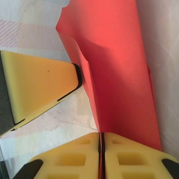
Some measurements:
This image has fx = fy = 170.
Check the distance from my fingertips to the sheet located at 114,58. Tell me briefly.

Straight-line range from the fingertips to the sheet located at 114,58: 0.045 m.

